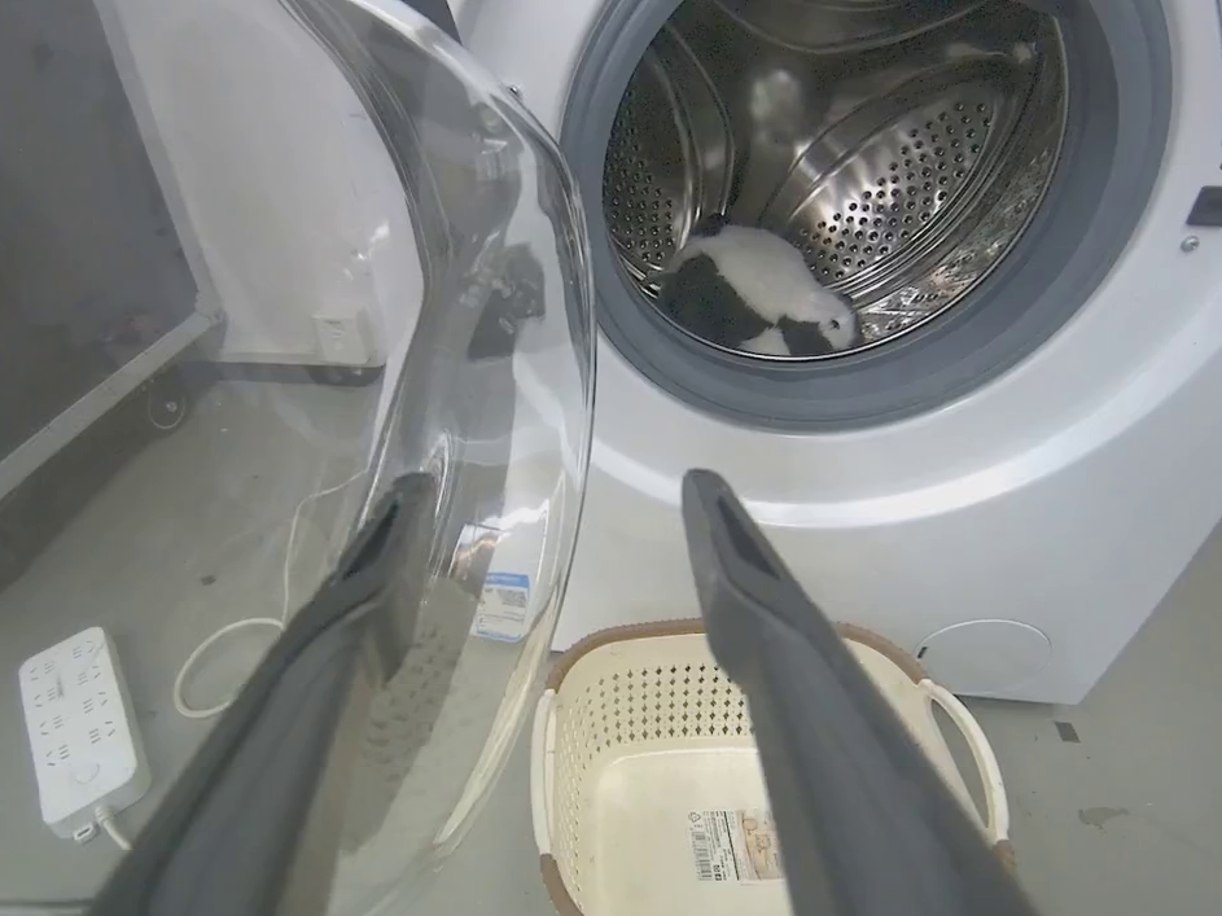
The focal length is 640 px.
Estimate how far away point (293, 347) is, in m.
1.199
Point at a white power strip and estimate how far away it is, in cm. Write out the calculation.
Pixel: (78, 724)
Endpoints: (31, 751), (139, 732)
Apparent span = sqrt((139 - 31)^2 + (751 - 732)^2) = 110 px
Actual span: about 11.1 cm
Distance from the camera = focal length * actual span / apparent span = 640 * 11.1 / 110 = 64.6 cm
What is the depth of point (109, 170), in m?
0.910
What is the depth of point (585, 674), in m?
0.528
